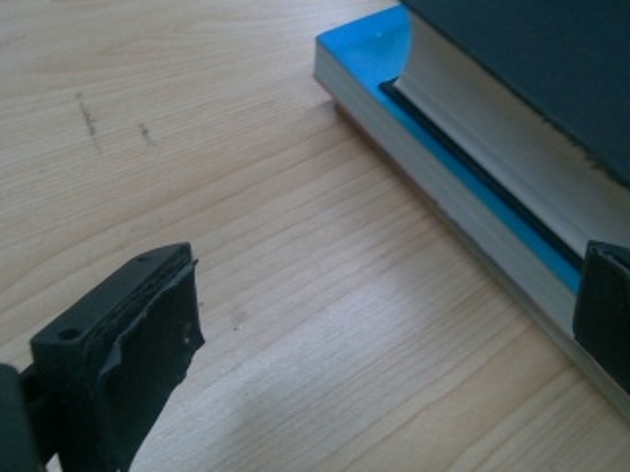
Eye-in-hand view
1. I'm wondering how far the surface at (605,384) is from the black book @ (613,89). In centimetres, please. A rough figure will do. Say it as you would aloud.
ten centimetres
2. If you measured from the camera, would the black book @ (613,89) or the surface at (375,152) be closer?
the black book @ (613,89)
3. quick check: the surface at (46,427) or the surface at (396,38) closer to cam?
the surface at (46,427)
4. Checking: how far is the surface at (396,38) from the surface at (375,152)? In centimetres, please. A rough figure will do. Say it as you would aloud.
five centimetres
5. Of the surface at (506,439) and the surface at (329,158), which lies nearer to the camera?
the surface at (506,439)
6. Tell me the distance from the viewpoint to the surface at (414,386). In centimetres, please. A rough figure will do. Say it as you would aloud.
fifteen centimetres
7. please estimate depth for the surface at (605,384)
In centimetres, please. A rough figure will do. Say it as you would aloud.
fourteen centimetres
